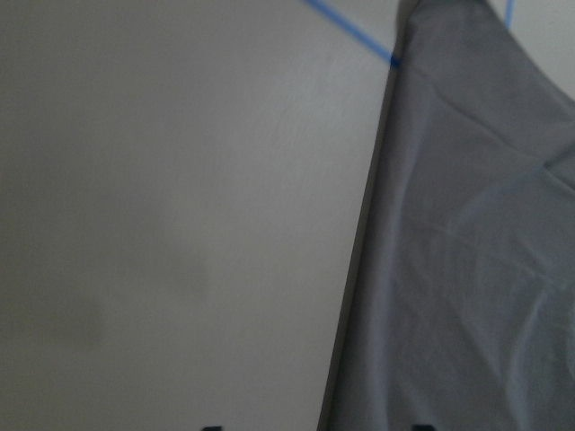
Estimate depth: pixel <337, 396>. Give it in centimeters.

The camera is 26.6 centimeters from pixel <337, 396>.

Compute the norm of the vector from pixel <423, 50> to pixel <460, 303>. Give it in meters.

Roughly 0.209 meters in a straight line.

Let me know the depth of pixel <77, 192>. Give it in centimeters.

Somewhere near 20.5 centimeters.

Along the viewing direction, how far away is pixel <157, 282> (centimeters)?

I'd say 21.9 centimeters.

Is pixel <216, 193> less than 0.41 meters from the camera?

Yes

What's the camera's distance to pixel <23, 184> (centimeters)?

19.4 centimeters.

